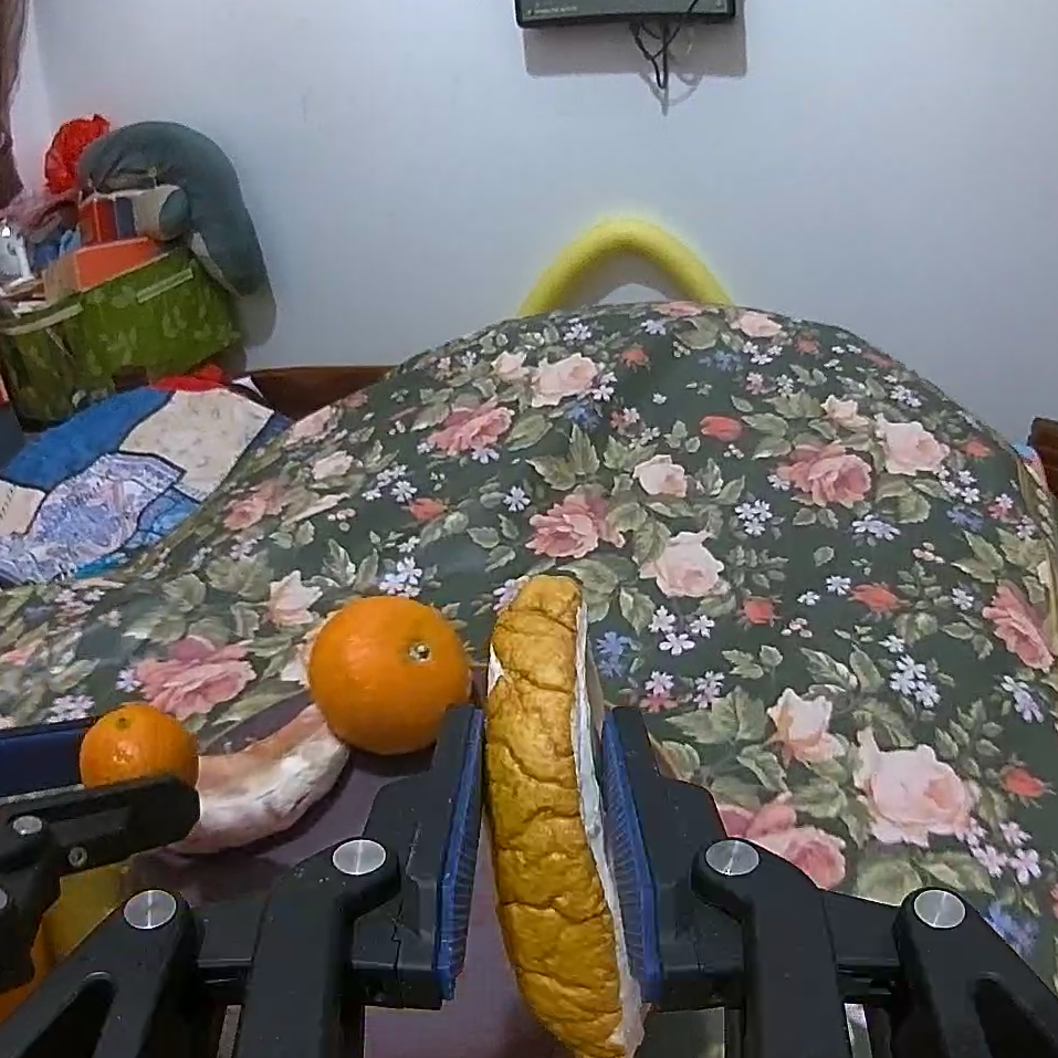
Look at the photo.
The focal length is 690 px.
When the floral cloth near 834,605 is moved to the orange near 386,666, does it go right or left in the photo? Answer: left
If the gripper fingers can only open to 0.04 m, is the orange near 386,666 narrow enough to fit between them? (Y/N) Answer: N
